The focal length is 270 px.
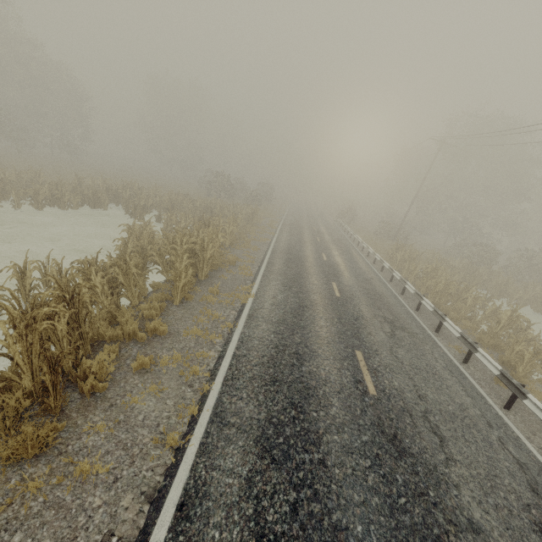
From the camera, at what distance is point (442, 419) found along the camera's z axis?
6.25 meters

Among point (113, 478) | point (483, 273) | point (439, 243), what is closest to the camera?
point (113, 478)

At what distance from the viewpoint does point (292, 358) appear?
7.20m

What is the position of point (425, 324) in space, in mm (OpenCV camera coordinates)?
(6737, 2344, 11812)

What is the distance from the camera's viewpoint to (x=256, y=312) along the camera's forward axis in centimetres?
929

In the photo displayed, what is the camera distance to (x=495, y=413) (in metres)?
7.02

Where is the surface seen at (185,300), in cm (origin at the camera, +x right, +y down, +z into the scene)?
(-296, 101, 933)

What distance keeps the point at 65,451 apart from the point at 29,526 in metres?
0.94

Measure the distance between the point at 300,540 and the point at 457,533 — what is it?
8.12 feet

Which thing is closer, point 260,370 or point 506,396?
point 260,370

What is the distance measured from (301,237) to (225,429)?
19.3m

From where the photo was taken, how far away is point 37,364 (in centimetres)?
479

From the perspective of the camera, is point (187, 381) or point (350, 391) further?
point (350, 391)

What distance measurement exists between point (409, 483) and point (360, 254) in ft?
62.5

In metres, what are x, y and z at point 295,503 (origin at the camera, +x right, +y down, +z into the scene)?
(0.37, 3.41, 3.98)

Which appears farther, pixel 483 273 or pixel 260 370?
pixel 483 273

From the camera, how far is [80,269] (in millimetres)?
8859

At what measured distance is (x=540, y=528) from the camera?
4438 millimetres

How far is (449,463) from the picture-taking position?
516 cm

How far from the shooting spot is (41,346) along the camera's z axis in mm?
4730

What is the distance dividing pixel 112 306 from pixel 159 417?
3.77 meters

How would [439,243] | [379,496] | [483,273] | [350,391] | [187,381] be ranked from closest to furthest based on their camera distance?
[379,496] < [187,381] < [350,391] < [483,273] < [439,243]
